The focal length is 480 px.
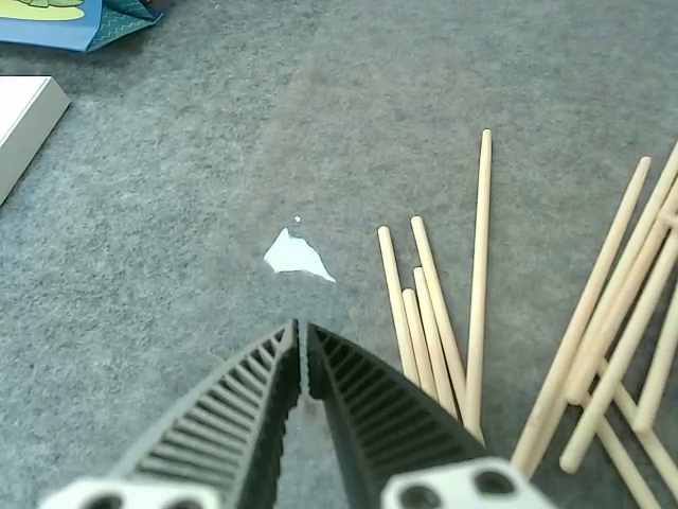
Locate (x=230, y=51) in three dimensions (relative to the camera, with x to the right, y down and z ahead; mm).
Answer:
(-76, -146, 344)

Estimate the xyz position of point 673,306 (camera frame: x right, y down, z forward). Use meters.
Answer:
(0.132, 0.020, 0.188)

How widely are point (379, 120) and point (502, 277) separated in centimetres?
12.1

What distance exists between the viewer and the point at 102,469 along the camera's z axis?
202mm

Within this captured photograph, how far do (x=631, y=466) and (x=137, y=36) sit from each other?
0.414 meters

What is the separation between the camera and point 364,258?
23.3 centimetres

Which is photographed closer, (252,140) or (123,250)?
(123,250)

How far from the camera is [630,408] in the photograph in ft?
0.561

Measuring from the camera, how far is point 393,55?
30.9cm

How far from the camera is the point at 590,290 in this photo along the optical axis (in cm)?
20.0

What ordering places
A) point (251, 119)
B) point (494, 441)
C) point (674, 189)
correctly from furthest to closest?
point (251, 119), point (674, 189), point (494, 441)

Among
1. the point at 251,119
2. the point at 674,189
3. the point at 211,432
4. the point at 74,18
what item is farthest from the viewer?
the point at 74,18

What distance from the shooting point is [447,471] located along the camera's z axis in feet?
0.251

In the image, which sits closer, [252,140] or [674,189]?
[674,189]

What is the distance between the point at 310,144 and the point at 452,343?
0.145 meters

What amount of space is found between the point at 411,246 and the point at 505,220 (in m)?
0.047

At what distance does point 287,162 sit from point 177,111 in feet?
0.319

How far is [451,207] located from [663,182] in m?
0.095

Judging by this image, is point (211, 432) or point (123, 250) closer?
point (211, 432)

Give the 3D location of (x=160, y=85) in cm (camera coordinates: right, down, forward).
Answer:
(-12.4, -12.0, 33.7)

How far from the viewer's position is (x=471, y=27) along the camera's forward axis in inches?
12.16

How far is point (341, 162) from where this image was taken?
0.268m

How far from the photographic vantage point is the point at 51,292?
0.257 meters
